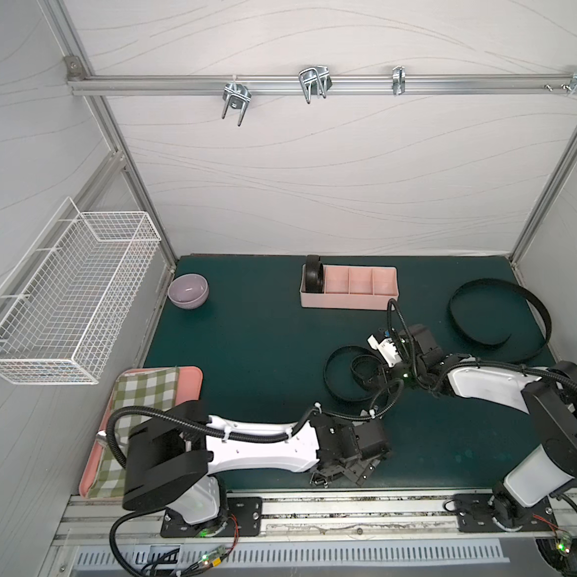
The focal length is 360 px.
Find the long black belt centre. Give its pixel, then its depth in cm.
(314, 274), 102.9 cm
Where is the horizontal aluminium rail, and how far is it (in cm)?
(76, 83), 77.8 cm
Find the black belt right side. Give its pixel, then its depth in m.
(543, 312), 1.078 m
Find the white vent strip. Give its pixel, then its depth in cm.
(102, 558), 70.4 cm
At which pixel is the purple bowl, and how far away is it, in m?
(187, 291), 1.099 m
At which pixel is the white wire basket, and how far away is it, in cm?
(63, 310), 70.1 cm
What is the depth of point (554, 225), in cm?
107.6
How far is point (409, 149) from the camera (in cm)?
97.7
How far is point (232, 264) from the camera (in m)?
1.262
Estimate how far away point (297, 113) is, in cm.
90.7
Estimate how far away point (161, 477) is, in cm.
42.5
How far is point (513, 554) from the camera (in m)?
0.714
